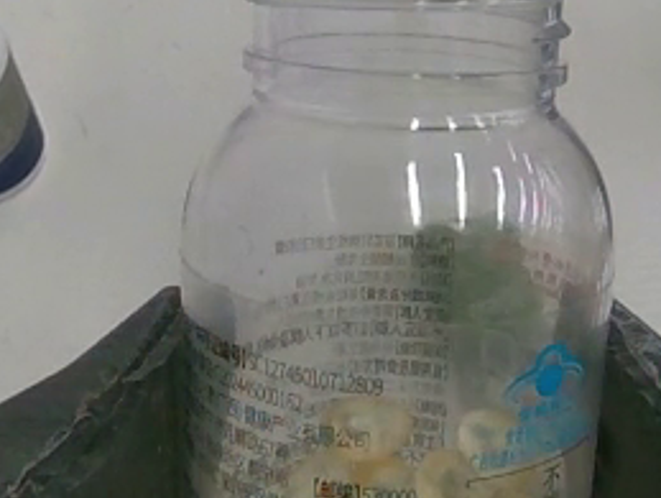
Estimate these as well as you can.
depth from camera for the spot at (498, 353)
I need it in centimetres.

about 10.0cm

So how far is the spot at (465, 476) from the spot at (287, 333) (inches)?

about 0.9in

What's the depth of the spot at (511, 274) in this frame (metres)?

about 0.098m

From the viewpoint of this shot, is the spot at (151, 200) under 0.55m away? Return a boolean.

true

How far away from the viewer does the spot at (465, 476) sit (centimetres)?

about 10.3cm

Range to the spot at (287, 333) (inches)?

about 4.0in

